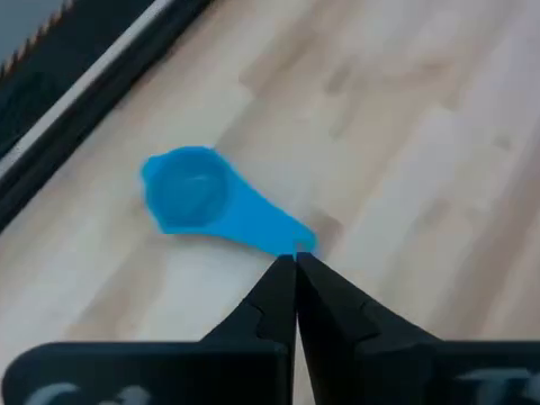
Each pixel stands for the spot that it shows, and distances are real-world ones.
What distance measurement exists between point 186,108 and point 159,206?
103mm

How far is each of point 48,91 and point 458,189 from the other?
37.0cm

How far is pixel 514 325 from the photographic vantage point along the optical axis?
0.937ft

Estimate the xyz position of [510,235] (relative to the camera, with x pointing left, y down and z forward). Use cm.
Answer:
(-20.0, 2.8, 30.6)

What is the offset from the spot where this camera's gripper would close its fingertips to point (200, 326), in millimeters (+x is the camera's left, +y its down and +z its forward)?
(60, 75, 166)

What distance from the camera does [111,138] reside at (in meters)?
0.316

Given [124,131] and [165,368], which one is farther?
[124,131]

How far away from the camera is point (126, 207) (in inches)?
11.80

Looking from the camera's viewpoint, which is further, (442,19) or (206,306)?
(442,19)

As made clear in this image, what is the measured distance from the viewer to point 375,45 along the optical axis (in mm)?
354

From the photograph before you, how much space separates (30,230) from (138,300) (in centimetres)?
10.9

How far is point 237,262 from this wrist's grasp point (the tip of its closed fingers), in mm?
186

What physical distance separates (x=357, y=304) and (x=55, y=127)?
314 millimetres

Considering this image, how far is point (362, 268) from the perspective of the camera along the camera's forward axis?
294 mm

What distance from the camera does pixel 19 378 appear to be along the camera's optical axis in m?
0.035

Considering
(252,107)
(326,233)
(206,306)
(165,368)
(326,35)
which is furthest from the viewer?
(326,35)

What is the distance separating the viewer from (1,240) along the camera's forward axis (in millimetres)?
287

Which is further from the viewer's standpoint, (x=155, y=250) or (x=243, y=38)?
(x=243, y=38)

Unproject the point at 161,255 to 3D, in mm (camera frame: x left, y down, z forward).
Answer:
(87, 43, 290)

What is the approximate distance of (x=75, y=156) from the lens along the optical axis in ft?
1.016

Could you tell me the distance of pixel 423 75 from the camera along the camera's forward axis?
346 mm

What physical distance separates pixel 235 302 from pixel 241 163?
0.116 metres

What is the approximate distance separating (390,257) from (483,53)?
0.225 meters

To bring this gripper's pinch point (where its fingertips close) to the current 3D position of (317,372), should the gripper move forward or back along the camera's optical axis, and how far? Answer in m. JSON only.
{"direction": "back", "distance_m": 0.028}

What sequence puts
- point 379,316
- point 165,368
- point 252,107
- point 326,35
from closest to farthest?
1. point 165,368
2. point 379,316
3. point 252,107
4. point 326,35

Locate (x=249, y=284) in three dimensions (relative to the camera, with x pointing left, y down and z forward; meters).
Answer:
(0.017, 0.064, 0.287)

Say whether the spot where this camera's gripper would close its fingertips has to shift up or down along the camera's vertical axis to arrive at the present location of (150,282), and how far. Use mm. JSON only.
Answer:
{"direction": "down", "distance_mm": 43}
